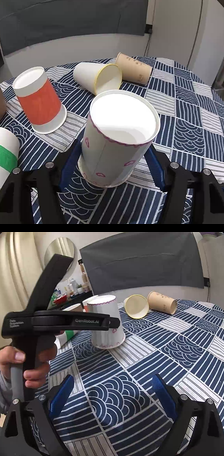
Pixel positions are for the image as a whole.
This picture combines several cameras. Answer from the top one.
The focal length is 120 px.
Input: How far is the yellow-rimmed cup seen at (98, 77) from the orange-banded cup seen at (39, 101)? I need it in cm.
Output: 10.3 cm
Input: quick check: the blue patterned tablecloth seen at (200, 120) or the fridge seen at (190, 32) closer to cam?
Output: the blue patterned tablecloth
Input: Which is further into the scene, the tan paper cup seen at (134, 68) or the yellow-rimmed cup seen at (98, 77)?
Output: the tan paper cup
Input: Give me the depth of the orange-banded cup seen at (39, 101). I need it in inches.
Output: 5.6 in
